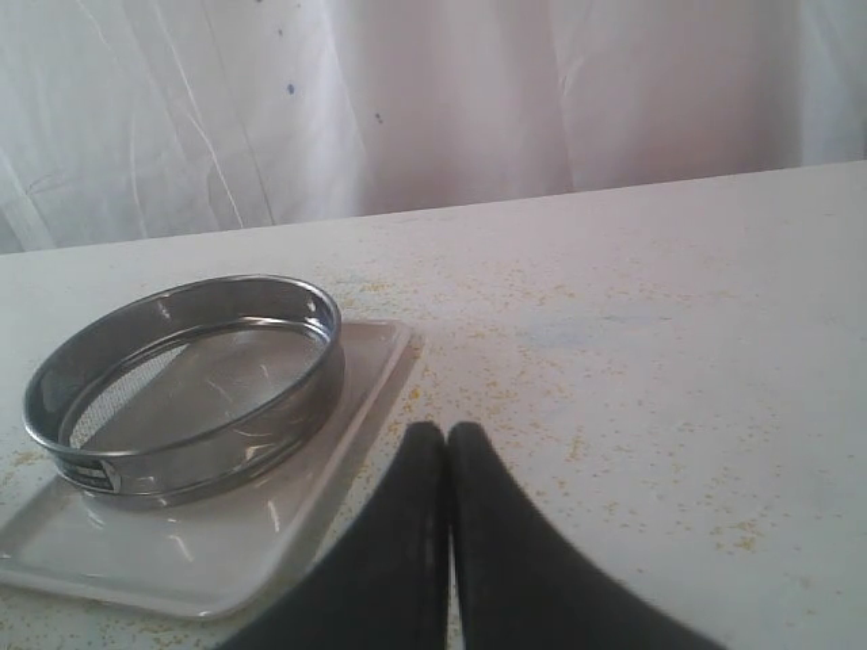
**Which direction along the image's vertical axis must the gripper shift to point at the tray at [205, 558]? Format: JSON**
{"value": "down"}

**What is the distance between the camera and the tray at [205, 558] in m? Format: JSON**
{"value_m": 0.354}

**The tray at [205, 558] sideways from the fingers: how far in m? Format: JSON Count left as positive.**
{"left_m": 0.119}

